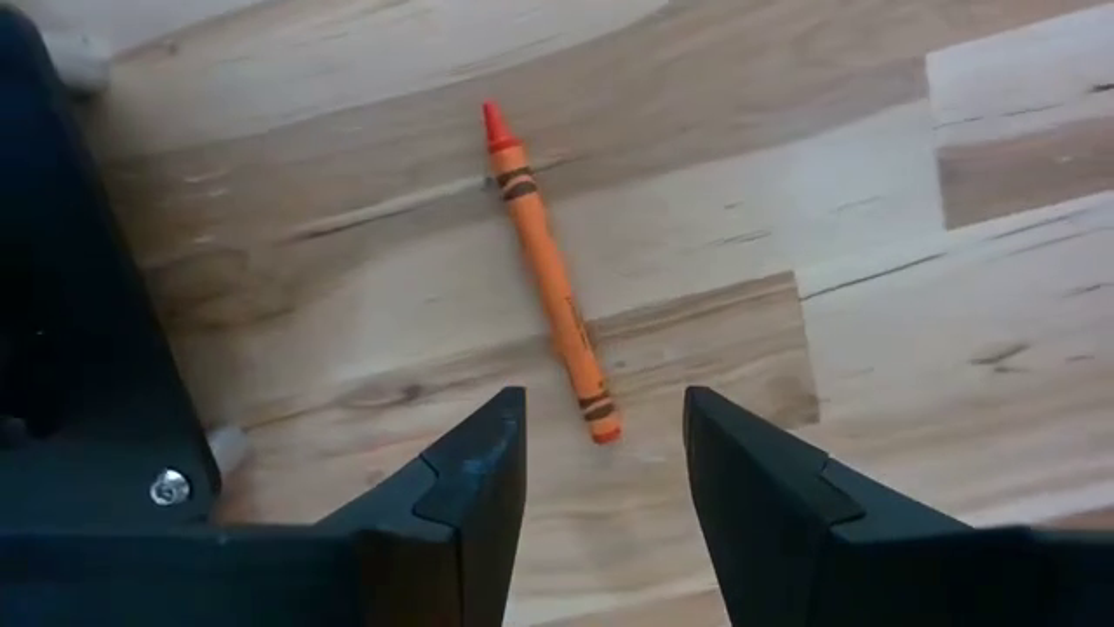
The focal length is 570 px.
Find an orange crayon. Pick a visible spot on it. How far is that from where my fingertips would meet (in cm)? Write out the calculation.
Where the fingertips would meet: at (612, 416), depth ~ 11.0 cm
Orange crayon: at (550, 300), depth ~ 14.5 cm
Forward = object depth - fingertip depth = 14.5 - 11.0 = 3.5 cm
Right of the fingertips ~ -1.3 cm
Down from the fingertips ~ -2.4 cm
Straight-line distance = sqrt(forward**2 + right**2 + down**2) = sqrt(3.5**2 + (-1.3)**2 + (-2.4)**2) = 4.4 cm
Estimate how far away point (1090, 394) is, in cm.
15.1
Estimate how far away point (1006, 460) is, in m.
0.16
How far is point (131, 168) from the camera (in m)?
0.15
